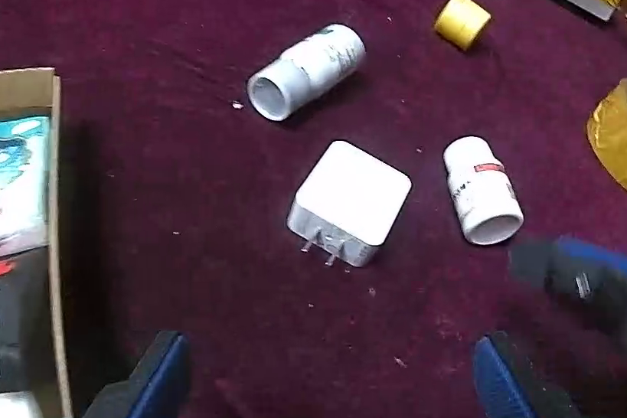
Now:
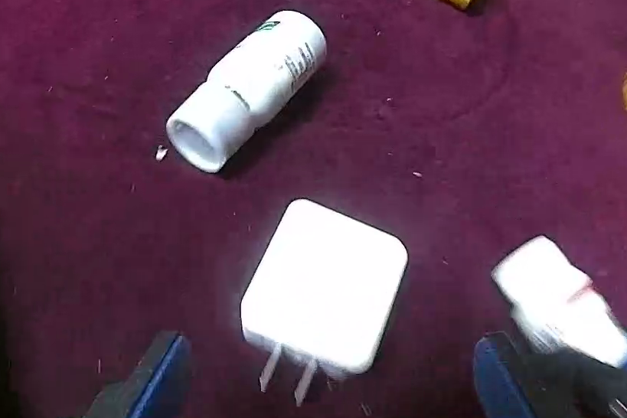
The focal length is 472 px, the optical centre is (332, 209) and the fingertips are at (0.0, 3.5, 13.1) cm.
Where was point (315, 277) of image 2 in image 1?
[350, 184]
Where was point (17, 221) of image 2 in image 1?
[116, 130]
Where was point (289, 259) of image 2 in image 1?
[333, 170]
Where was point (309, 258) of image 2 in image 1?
[344, 175]
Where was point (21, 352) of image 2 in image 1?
[114, 214]
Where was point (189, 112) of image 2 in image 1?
[264, 75]
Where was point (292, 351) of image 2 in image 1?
[328, 229]
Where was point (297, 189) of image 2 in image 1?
[338, 136]
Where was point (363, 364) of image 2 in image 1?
[376, 244]
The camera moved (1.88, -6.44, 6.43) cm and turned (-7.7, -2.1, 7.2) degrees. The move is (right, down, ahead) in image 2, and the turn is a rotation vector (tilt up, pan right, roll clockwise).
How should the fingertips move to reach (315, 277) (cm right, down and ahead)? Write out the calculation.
Match in image 1: (350, 184)
Lens distortion: small
Corrected for the turn = (350, 184) rotated by (7.7, 2.1, -7.2) degrees = (360, 116)
Disparity in y = 116 - 277 = -161 px
Pixels from centre = 116 - 209 = -93 px
Depth = (focal length * move down - pixels from centre * move ahead) / disparity = (472 * (-6.44) - (-93) * 6.43) / (-161) = (-3039.68 - (-597.99)) / (-161) = -2441.69 / (-161) = 15.2 cm
Right of the camera = (x - centre x) * depth / focal length = (315 - 332) * 15.2 / 472 = -0.5 cm
Down from the camera = (y - centre y) * depth / focal length = (277 - 209) * 15.2 / 472 = 2.2 cm
From the fingertips = (right, down, depth) - fingertips = (-0.5, 2.2, 15.2) - (0.0, 3.5, 13.1) = (-0.5, -1.3, 2.1) cm
Between the fingers? no
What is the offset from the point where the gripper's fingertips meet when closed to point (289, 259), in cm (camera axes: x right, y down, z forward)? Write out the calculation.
Match in image 1: (333, 170)
Lens distortion: small
Corrected for the turn = (333, 170) rotated by (7.7, 2.1, -7.2) degrees = (341, 104)
Disparity in y = 104 - 259 = -155 px
Pixels from centre = 104 - 209 = -105 px
Depth = (focal length * move down - pixels from centre * move ahead) / disparity = (472 * (-6.44) - (-105) * 6.43) / (-155) = (-3039.68 - (-675.15)) / (-155) = -2364.53 / (-155) = 15.3 cm
Right of the camera = (x - centre x) * depth / focal length = (289 - 332) * 15.3 / 472 = -1.4 cm
Down from the camera = (y - centre y) * depth / focal length = (259 - 209) * 15.3 / 472 = 1.6 cm
From the fingertips = (right, down, depth) - fingertips = (-1.4, 1.6, 15.3) - (0.0, 3.5, 13.1) = (-1.4, -1.9, 2.2) cm
Between the fingers? no
